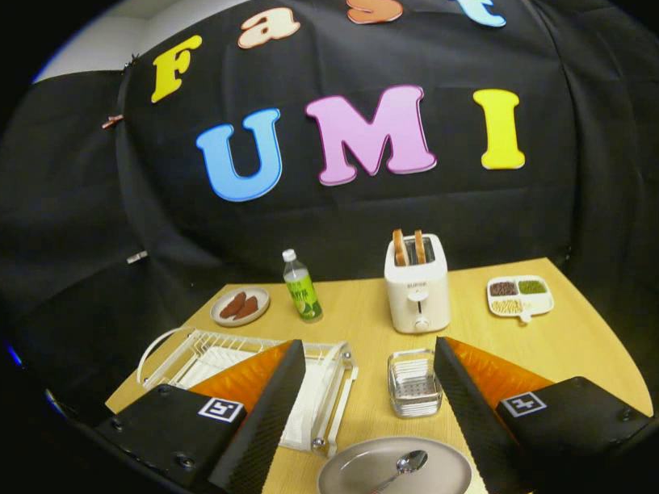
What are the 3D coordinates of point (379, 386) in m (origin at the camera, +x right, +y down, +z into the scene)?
(0.076, 0.281, 0.397)

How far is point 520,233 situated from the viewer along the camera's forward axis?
0.71 meters

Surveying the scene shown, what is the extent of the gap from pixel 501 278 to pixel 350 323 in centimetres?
41.0

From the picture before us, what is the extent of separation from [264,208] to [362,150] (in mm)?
370

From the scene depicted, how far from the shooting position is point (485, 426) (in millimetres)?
57

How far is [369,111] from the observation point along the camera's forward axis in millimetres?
652

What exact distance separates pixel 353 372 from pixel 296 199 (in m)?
0.58

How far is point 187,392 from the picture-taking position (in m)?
0.08

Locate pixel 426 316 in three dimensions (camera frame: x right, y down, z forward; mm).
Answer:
(185, 156, 473)

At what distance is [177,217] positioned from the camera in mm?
916

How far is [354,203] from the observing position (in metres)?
0.77

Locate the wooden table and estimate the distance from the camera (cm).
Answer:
[574, 339], 30.9 cm

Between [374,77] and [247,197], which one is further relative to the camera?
[247,197]

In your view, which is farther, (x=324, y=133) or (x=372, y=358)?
(x=324, y=133)

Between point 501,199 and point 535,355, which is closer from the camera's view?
point 535,355

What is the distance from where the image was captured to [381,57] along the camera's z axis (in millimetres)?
570

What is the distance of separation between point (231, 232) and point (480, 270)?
82.9 cm

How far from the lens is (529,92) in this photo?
51.0 centimetres

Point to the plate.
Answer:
(364,468)
